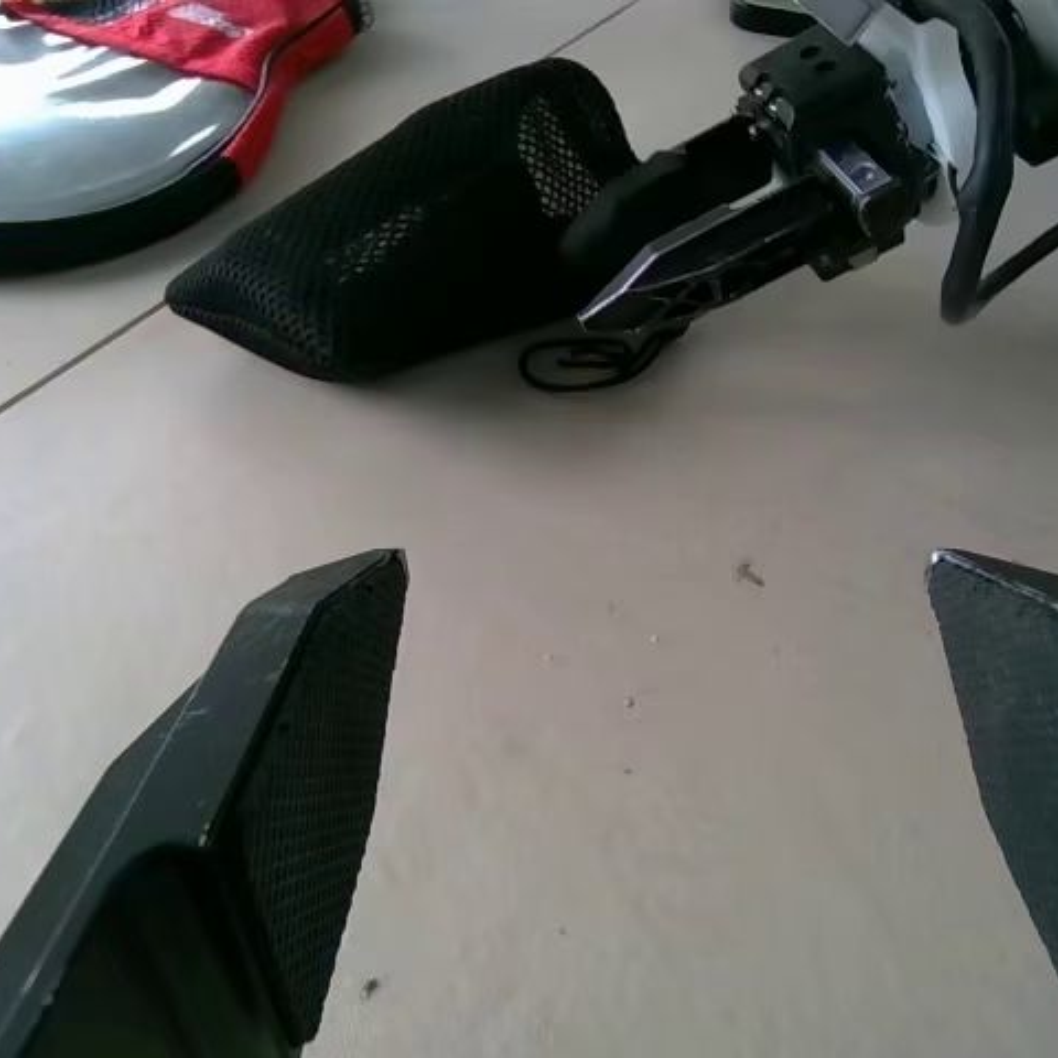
Q1. What's the physical length of the black pouch near x=415, y=254?
A1. I'd put the black pouch near x=415, y=254 at 13.8 cm.

Q2. need width of the black pouch near x=415, y=254
A2. Roughly 6.4 cm.

Q3. Could you estimate how far the black pouch near x=415, y=254 is from the camera?
A3. 24.6 cm or so.

